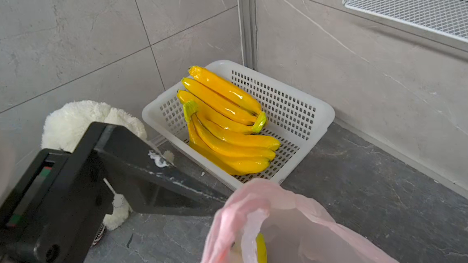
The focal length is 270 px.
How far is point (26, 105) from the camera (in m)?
0.509
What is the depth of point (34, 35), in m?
0.469
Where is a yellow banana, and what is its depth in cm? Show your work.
Position in the image: (209, 78)
Opposite edges: (190, 67), (261, 110)
Span in the image = √((261 − 190)² + (110 − 67)²) = 83 px
True span ≈ 17.8 cm
Depth = focal length × true span / span in the image = 270 × 17.8 / 83 = 57.9 cm
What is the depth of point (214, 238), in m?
0.098
